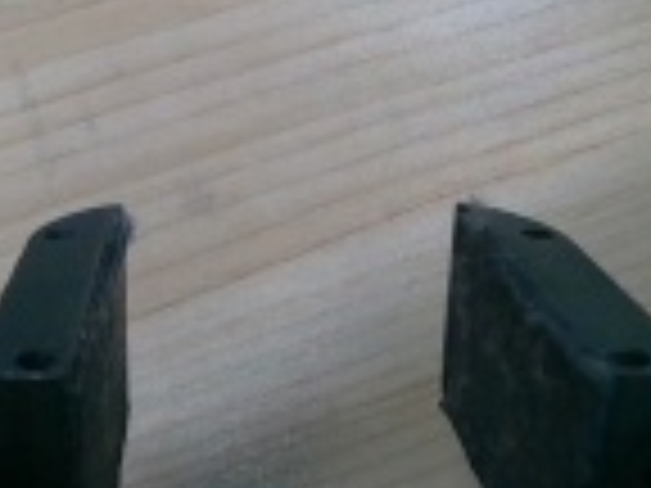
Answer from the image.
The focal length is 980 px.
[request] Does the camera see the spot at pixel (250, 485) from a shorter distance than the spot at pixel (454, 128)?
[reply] Yes
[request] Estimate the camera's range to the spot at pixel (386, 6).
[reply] Approx. 17.9 cm
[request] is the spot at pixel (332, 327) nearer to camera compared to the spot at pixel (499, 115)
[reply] Yes
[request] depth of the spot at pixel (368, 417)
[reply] Approx. 13.4 cm
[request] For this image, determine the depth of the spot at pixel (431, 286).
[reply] Approx. 14.6 cm
